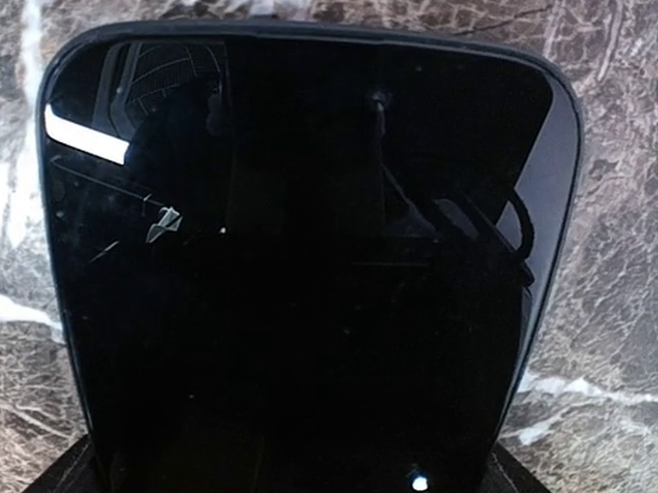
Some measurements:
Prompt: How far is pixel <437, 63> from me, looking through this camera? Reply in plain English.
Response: Looks like 7.3 cm.

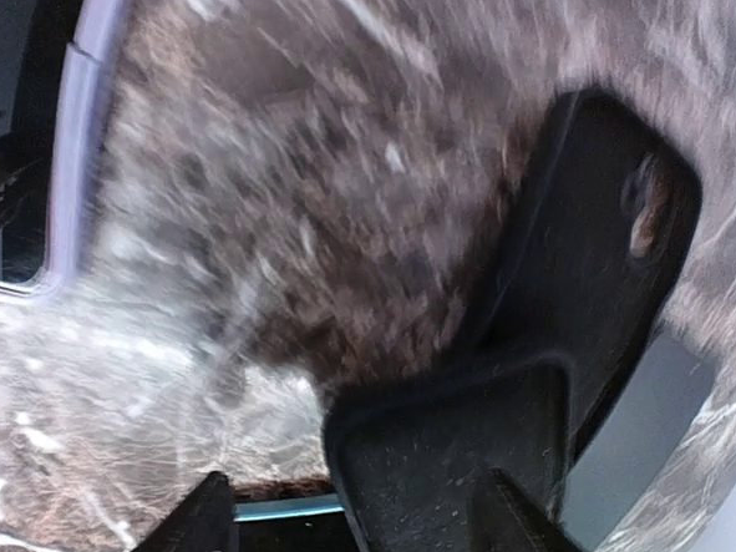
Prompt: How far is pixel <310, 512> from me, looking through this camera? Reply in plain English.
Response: Looks like 13.4 cm.

